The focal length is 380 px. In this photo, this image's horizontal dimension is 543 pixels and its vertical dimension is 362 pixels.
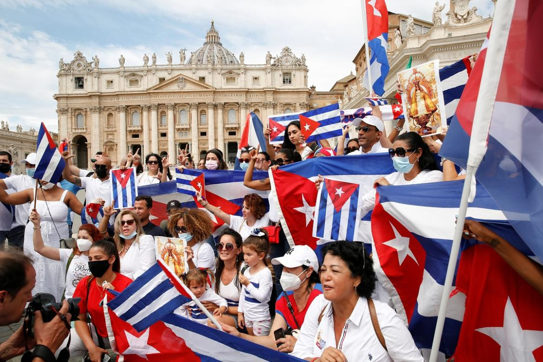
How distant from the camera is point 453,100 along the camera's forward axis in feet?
14.6

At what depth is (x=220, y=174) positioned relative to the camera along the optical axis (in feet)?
18.8

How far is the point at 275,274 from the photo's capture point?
158 inches

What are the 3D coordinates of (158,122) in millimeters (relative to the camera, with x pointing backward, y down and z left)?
(-58250, -8866, 17203)

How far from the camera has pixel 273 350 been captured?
232 cm

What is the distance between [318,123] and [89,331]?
377 centimetres

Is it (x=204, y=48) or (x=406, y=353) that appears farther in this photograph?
(x=204, y=48)

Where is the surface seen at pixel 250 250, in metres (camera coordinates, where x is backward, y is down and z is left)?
(-3.69, 0.67, 0.20)

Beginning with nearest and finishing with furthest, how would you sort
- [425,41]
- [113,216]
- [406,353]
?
[406,353], [113,216], [425,41]

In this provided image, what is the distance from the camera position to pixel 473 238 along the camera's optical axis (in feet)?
6.54

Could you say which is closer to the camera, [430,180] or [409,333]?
[409,333]

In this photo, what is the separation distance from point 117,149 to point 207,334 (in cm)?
6066

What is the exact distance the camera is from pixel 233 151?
5950cm

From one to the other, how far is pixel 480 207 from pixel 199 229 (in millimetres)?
2979

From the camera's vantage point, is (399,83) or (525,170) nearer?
(525,170)

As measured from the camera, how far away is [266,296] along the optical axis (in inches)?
142

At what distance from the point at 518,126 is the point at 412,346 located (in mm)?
1241

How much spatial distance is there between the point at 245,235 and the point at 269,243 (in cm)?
63

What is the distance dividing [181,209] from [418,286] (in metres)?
2.98

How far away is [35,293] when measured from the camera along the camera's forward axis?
176 inches

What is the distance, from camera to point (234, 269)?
4059 mm

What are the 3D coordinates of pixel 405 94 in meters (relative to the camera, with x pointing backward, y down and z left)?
(-4.02, -0.91, -1.41)

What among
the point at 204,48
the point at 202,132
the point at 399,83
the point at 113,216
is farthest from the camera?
the point at 204,48
